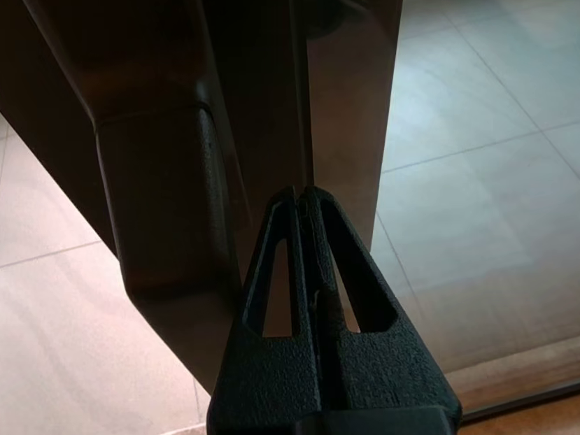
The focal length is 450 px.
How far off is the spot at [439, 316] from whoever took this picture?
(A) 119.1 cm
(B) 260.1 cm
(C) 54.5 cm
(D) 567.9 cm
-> (A)
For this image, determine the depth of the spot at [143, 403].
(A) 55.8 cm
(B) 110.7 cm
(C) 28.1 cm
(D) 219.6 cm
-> (B)
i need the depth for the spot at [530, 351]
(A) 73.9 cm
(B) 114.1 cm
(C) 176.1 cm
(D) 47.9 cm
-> (B)
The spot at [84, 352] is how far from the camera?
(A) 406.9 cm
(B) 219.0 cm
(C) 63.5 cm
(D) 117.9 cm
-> (D)
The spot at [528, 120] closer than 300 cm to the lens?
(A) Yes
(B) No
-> (A)
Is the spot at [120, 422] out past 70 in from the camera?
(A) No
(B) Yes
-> (A)
